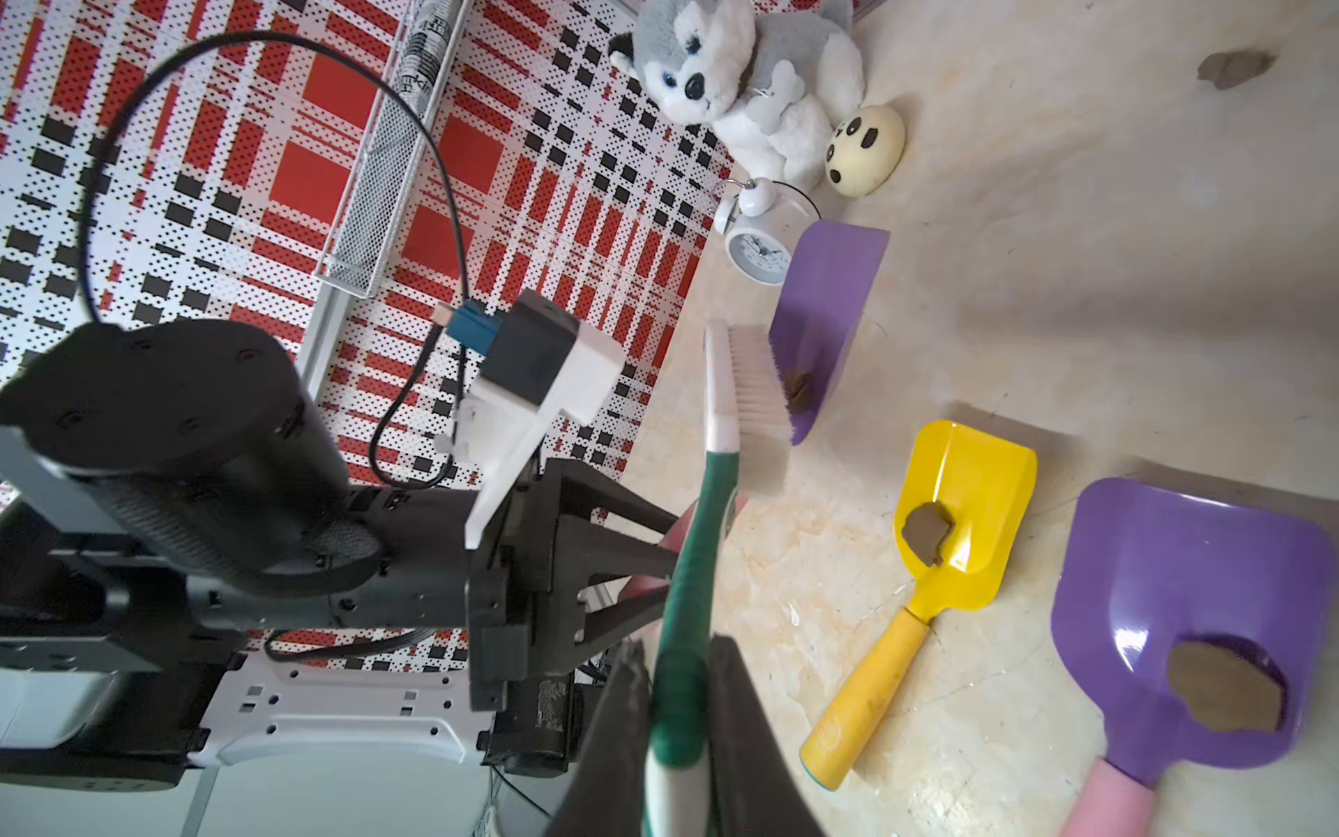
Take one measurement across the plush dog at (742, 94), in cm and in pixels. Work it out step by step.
True span ≈ 21.1 cm
Opposite edges: (648, 94), (863, 94)
Apparent span = 863 − 648 = 215 px
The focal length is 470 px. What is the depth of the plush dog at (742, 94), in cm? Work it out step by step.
Distance from the camera = focal length × true span / apparent span = 470 × 21.1 / 215 = 46.1 cm
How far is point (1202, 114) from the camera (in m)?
0.224
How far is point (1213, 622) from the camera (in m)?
0.171
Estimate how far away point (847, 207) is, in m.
0.438
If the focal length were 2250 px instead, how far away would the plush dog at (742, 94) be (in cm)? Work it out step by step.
Distance from the camera = focal length × true span / apparent span = 2250 × 21.1 / 215 = 220.8 cm
